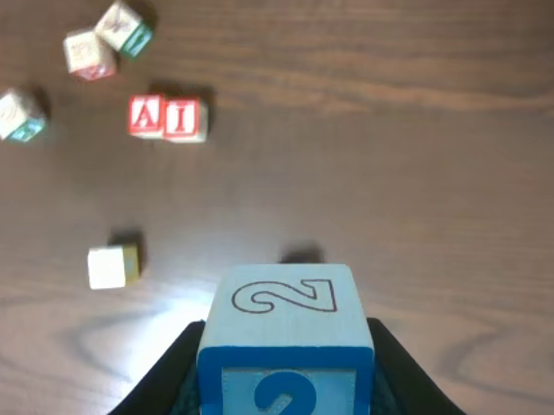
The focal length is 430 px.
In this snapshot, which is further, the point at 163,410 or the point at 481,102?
the point at 481,102

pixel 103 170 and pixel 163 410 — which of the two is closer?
pixel 163 410

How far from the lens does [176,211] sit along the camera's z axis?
38.8 centimetres

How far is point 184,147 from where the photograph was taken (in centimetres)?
38.7

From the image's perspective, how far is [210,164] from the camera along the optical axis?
0.384m

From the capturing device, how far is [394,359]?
7.6 centimetres

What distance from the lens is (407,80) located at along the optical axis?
0.363 meters

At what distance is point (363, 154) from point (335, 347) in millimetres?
312

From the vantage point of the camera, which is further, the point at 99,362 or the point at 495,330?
the point at 99,362

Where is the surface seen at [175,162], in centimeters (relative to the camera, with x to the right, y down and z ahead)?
(-9.1, -4.1, 38.8)

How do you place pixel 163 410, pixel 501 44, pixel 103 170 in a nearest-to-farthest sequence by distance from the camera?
pixel 163 410 → pixel 501 44 → pixel 103 170

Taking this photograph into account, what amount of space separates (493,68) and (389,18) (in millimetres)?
97

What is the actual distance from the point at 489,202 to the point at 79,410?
1.333 feet

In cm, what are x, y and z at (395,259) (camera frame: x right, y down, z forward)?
(10.0, 4.4, 36.6)

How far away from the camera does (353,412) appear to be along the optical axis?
0.245ft

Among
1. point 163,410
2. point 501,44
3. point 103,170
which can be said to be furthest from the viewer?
point 103,170

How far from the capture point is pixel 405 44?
363 millimetres

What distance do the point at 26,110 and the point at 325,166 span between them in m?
0.268

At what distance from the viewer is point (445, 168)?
36.0 centimetres

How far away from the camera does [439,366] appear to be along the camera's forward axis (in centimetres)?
36.2

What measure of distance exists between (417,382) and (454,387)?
1.114 feet

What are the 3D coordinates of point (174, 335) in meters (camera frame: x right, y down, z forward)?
(-0.091, 0.114, 0.389)

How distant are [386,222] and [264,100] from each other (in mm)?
148
